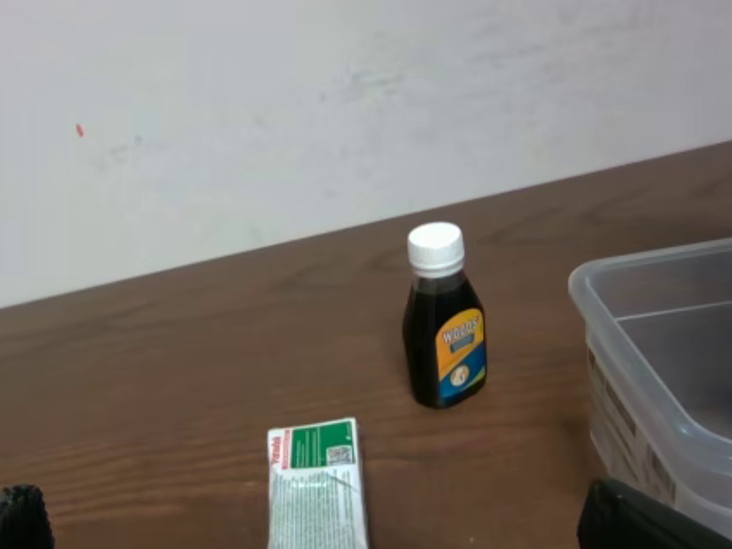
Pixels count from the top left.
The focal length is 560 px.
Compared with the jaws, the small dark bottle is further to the right in the image.
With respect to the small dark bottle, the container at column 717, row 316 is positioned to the right in the frame.
